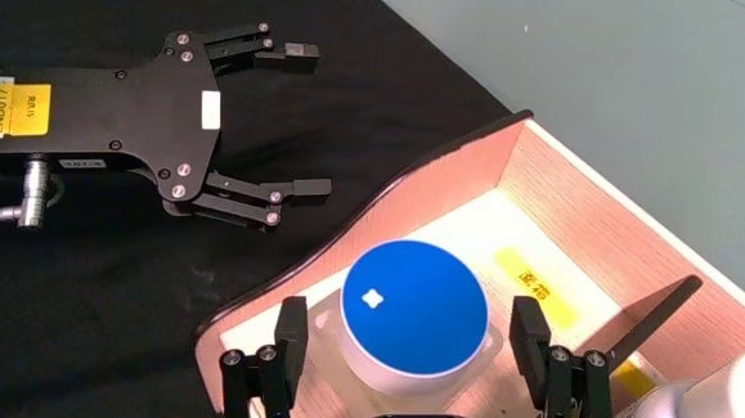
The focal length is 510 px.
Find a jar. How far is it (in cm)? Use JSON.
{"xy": [414, 308], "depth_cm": 17.8}
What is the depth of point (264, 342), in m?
0.218
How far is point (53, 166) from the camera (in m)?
0.222
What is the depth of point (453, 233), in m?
0.274
